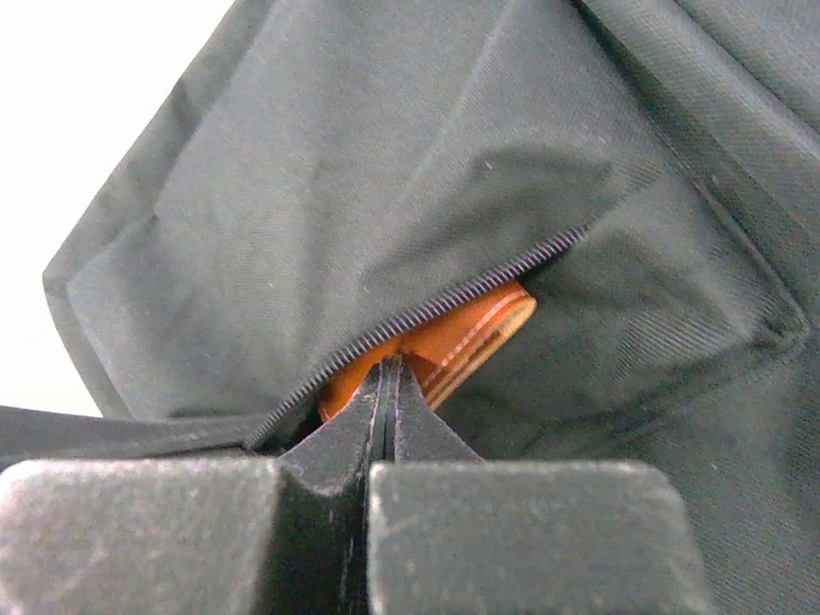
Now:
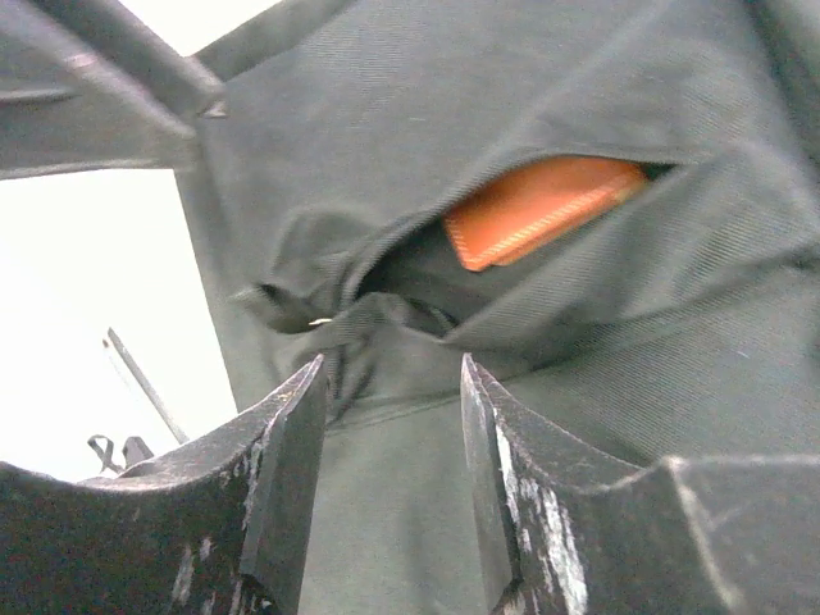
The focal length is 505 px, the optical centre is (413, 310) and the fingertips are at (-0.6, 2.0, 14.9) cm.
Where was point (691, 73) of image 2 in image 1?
[530, 144]
